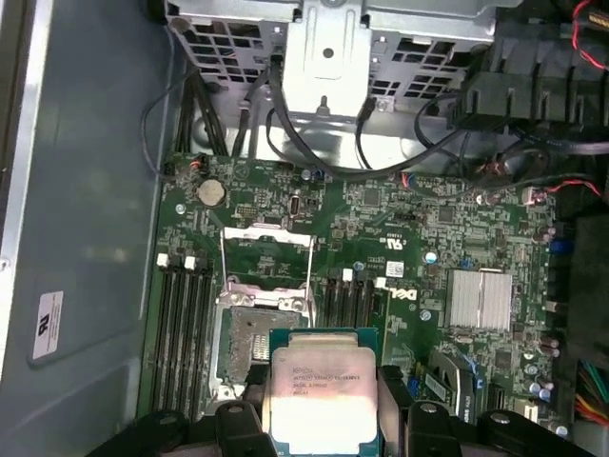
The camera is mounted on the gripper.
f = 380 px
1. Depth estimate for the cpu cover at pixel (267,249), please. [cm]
It's roughly 28.9cm from the lens.
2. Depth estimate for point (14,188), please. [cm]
It's roughly 14.4cm from the lens.
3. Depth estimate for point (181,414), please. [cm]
It's roughly 10.6cm from the lens.
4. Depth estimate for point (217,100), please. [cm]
It's roughly 31.4cm from the lens.
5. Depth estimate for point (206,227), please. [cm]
It's roughly 29.1cm from the lens.
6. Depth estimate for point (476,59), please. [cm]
It's roughly 22.9cm from the lens.
